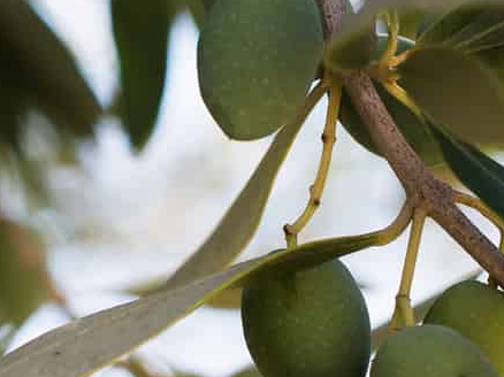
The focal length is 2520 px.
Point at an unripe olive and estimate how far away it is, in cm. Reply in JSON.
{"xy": [258, 54], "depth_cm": 29.0}
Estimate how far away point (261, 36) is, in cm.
29.0
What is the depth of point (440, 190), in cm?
28.7
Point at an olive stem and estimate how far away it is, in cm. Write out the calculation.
Position in the image: (321, 166)
Edges: (294, 246), (337, 81)
Apparent span = √((337 − 294)² + (246 − 81)²) = 171 px
True span ≈ 2.1 cm
Depth = focal length × true span / apparent span = 2520 × 2.1 / 171 = 30.9 cm
